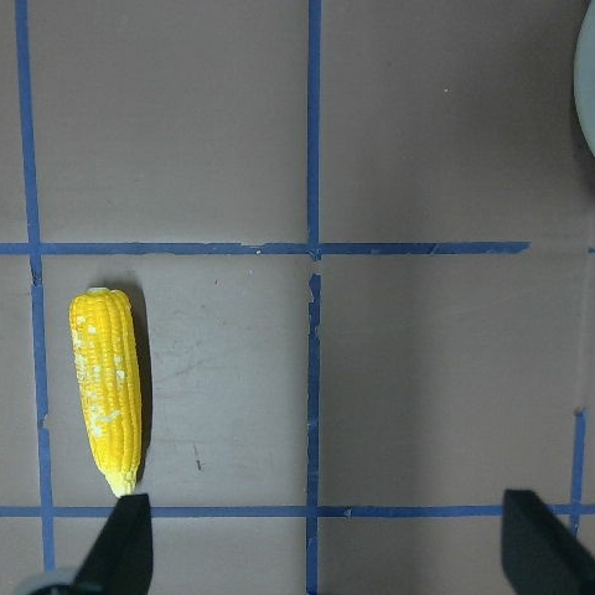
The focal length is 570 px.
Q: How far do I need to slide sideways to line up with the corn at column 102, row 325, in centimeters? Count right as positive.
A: -15.4
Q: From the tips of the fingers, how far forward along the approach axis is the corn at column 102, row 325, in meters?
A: 0.298
